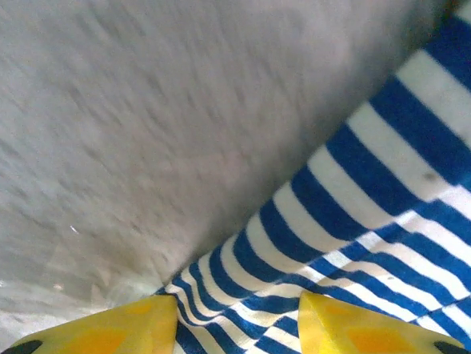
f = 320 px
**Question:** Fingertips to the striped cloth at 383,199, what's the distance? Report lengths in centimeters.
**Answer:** 5.6 cm

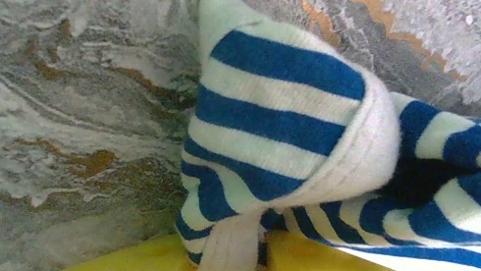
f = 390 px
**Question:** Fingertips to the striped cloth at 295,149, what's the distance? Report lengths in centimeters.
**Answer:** 5.1 cm

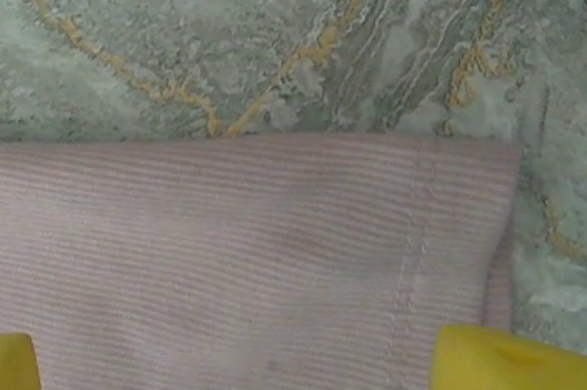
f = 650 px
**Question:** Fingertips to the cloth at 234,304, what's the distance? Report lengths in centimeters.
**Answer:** 4.6 cm

